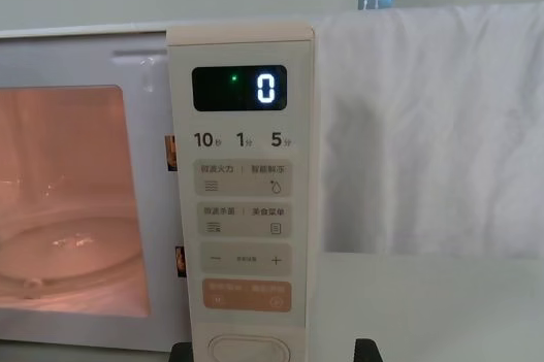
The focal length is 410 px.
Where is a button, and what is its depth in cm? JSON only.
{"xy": [235, 352], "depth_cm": 28.4}
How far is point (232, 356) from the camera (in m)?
0.285
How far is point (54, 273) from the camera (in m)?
0.387
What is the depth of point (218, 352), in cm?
28.6
